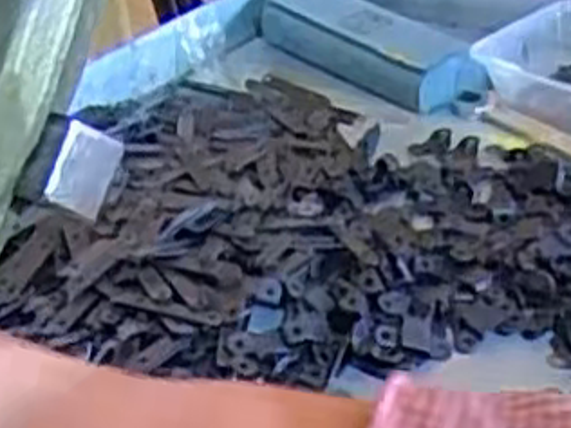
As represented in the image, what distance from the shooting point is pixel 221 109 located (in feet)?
2.350

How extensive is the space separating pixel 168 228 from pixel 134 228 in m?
0.017

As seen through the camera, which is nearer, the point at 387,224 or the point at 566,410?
the point at 566,410

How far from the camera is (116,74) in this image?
72.9 cm

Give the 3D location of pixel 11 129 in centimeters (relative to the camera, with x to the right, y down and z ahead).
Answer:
(-6.0, -1.9, 26.3)

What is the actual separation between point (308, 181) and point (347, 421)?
29.2cm

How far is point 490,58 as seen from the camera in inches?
28.29

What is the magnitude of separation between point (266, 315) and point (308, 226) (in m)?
0.077

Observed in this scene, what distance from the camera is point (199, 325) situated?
49.5 cm

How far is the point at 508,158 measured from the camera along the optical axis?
65.8 centimetres

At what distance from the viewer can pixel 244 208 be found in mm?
593

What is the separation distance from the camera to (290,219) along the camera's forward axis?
0.581 m

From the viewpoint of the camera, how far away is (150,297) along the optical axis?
1.717 ft

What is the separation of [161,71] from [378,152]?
0.555 ft

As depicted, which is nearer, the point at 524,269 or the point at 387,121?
the point at 524,269

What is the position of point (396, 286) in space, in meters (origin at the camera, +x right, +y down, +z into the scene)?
(0.049, 0.032, 0.533)

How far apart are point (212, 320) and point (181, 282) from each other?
40 millimetres

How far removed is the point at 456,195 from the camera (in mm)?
615

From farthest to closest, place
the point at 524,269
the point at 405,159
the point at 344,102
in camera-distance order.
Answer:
the point at 344,102 → the point at 405,159 → the point at 524,269

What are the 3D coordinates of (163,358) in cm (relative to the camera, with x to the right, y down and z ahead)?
(-5.0, 5.9, 48.9)

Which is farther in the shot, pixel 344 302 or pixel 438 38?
pixel 438 38

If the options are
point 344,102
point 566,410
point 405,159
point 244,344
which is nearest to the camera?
point 566,410

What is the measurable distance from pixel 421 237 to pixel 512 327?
0.267 ft
